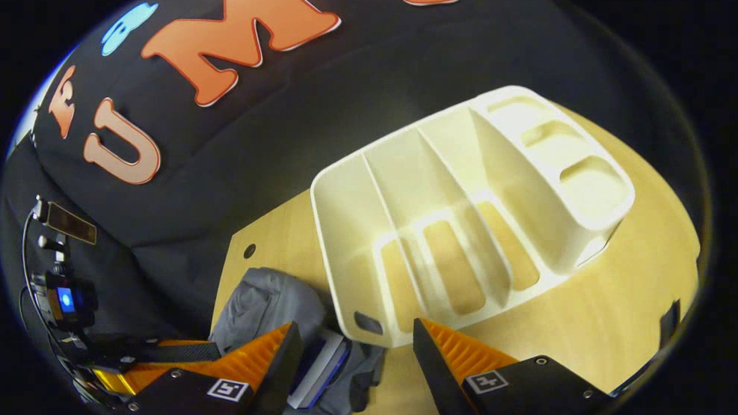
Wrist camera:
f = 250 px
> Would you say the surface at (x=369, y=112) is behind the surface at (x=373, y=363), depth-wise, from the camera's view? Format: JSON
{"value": true}
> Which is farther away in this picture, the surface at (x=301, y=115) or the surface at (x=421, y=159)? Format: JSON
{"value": "surface at (x=301, y=115)"}
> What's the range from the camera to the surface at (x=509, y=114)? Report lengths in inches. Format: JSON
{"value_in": 10.0}
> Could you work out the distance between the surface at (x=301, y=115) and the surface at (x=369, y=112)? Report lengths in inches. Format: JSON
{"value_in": 6.1}
